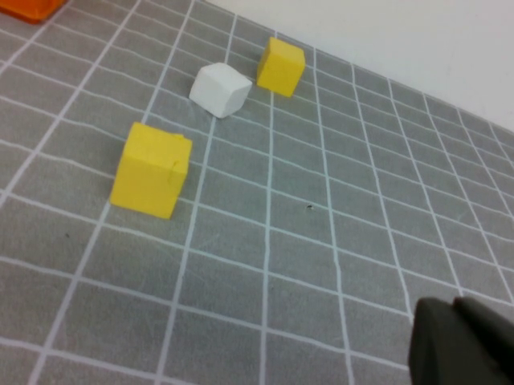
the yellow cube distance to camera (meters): 0.254
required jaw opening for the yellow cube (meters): 0.034
